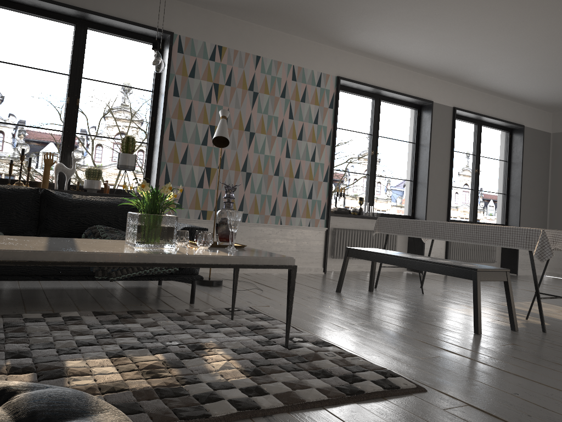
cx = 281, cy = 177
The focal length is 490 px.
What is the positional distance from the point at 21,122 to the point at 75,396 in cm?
3543

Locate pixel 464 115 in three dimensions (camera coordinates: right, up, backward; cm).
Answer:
(303, 103, -803)

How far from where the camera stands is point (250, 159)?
5836mm

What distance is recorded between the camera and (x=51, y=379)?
191 centimetres

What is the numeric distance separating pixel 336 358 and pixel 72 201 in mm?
2430

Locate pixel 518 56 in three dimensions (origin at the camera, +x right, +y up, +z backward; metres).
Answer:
(3.08, 1.56, -6.29)

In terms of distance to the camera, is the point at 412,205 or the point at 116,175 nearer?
the point at 412,205

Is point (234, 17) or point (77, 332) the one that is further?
point (234, 17)

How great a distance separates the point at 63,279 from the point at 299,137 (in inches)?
143

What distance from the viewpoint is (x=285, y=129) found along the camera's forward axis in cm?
609

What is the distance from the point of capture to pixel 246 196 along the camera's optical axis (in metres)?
5.80

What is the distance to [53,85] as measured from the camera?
33.0 meters

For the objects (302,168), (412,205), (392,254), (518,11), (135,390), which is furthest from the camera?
(412,205)

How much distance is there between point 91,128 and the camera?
112 ft

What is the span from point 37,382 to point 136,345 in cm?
60

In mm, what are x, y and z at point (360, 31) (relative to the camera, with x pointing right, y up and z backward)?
(966, 1766, -5872)

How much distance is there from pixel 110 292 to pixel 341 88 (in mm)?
4232

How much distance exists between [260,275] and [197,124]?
1892 millimetres

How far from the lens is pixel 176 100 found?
212 inches

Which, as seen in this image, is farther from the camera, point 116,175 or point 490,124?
point 116,175

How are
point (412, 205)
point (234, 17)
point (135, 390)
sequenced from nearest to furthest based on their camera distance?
point (135, 390) < point (234, 17) < point (412, 205)

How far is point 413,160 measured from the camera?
296 inches

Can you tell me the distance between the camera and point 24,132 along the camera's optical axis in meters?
32.1
